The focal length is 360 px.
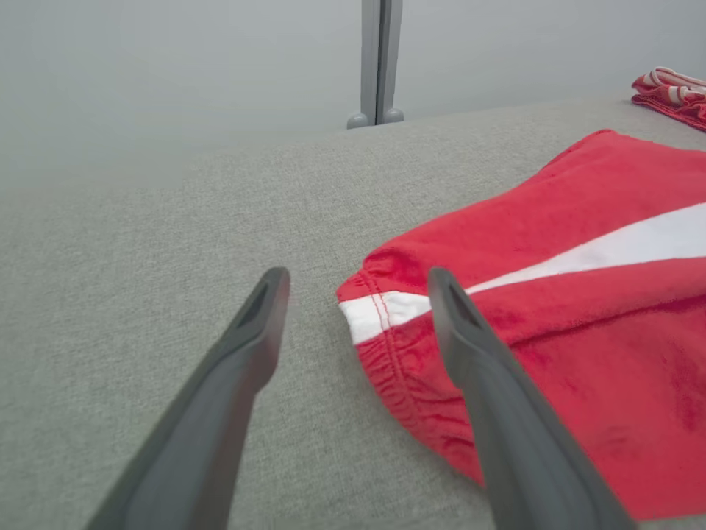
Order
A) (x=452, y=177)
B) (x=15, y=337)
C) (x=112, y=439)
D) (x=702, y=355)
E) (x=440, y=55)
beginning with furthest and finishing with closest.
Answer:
(x=440, y=55) > (x=452, y=177) > (x=15, y=337) > (x=112, y=439) > (x=702, y=355)

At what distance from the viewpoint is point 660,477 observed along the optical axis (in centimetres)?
12.6

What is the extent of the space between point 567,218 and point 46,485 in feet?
0.841

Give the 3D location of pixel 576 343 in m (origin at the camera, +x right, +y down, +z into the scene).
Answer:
(0.085, 0.030, 0.133)

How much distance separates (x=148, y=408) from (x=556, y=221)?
0.210 meters

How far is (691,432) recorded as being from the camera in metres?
0.130

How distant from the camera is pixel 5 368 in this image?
18.4cm

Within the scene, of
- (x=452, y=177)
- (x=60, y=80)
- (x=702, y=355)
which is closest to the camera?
(x=702, y=355)

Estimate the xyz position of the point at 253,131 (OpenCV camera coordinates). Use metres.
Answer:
(-0.167, -0.226, 0.608)

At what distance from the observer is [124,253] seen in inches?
9.29

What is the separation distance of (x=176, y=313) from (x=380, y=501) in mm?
139

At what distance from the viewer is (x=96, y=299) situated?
8.28 inches

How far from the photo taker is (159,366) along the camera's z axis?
181 millimetres

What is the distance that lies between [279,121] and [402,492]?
0.590m

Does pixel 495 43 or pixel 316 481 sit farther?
pixel 495 43

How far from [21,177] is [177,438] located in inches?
28.31

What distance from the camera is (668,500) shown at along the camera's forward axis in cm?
12.2

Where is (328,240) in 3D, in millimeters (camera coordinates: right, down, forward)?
(-16, -16, 235)

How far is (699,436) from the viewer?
0.424 ft

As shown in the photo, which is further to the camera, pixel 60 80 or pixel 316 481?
pixel 60 80

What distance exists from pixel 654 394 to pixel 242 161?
0.322 metres

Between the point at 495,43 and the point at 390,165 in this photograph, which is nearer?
the point at 390,165

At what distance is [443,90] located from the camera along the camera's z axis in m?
0.655
